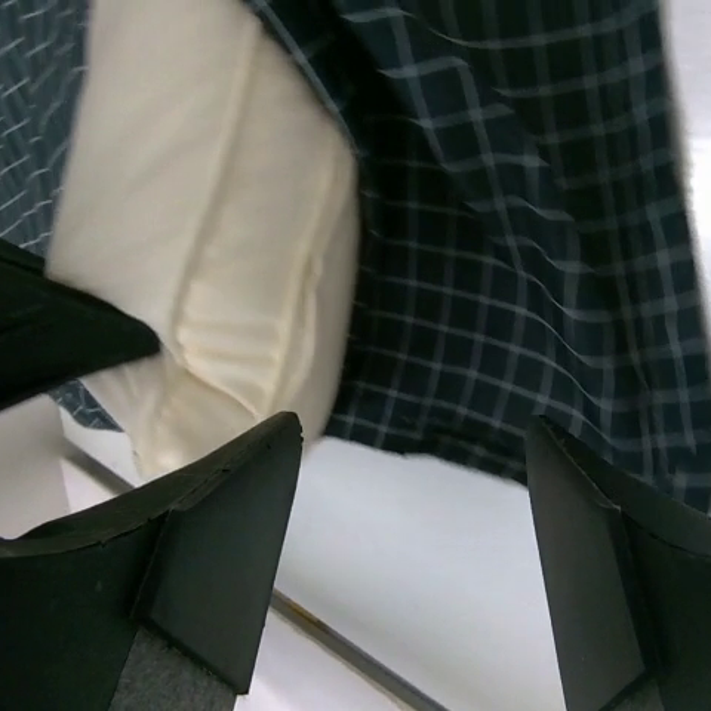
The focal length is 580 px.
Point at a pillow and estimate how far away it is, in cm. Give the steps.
Location: (208, 215)
Opposite edges: (52, 239), (357, 239)
Size in pixels = 357 - 52 = 305 px
Real size ≈ 11.1 cm
Distance from the camera = focal length × real size / size in pixels = 580 × 11.1 / 305 = 21.1 cm
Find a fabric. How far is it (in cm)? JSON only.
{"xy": [528, 277], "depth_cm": 23.1}
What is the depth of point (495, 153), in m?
0.207
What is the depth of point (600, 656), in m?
0.083
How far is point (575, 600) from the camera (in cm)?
9.8
